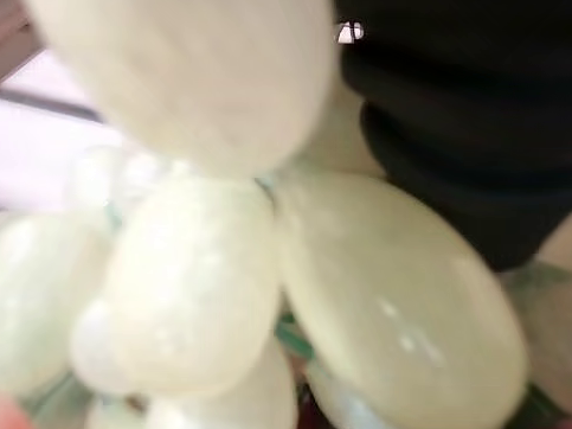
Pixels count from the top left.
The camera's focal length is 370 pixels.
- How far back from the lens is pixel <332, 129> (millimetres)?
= 68
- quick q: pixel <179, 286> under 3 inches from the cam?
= Yes
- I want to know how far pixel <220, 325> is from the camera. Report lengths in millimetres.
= 62
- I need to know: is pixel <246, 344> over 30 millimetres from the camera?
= Yes
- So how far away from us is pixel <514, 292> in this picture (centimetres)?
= 8.1
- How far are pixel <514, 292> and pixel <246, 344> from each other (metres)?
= 0.059
